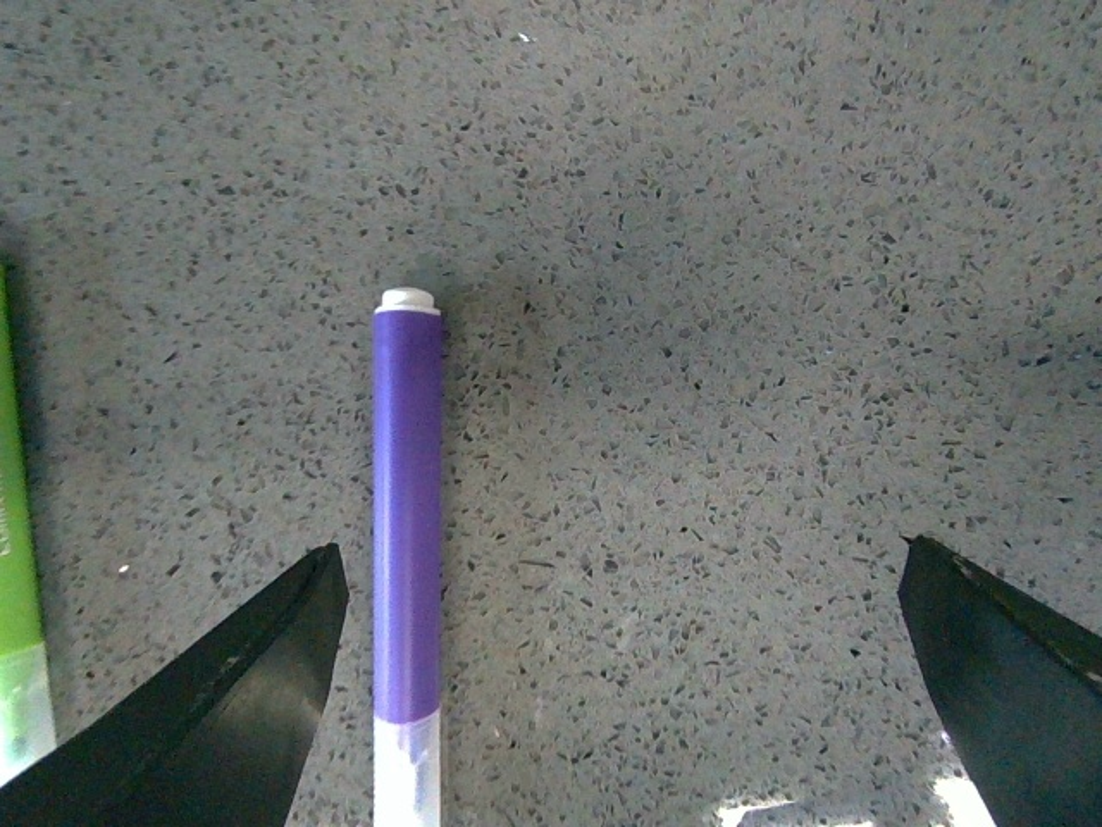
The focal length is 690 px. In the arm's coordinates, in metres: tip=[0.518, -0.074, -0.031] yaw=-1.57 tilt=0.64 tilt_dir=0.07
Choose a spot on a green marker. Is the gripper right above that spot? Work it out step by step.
Green marker: at (28, 739)
Spot straight below the gripper: (597, 544)
Error right in the picture ≈ -0.134 m
Error up in the picture ≈ -0.048 m
Picture right, in the arm's axes = (cos(yaw), sin(yaw)) = (cos(-1.57), sin(-1.57)) = (0.001, -1.000)
Picture up, in the arm's axes = (-sin(yaw), cos(yaw)) = (1.000, 0.001)
Move = error right × picture right + error up × picture up = -0.134 × (0.001, -1.000) + (-0.048) × (1.000, 0.001) = (-0.048, 0.134) m
New position = tip + move = (0.518, -0.074) + (-0.048, 0.134) = (0.470, 0.060) m
Distance to move = √((-0.048)² + 0.134²) = 0.142 m
Lined up (within 0.02 m)? 0.142 ≥ 0.02, so no
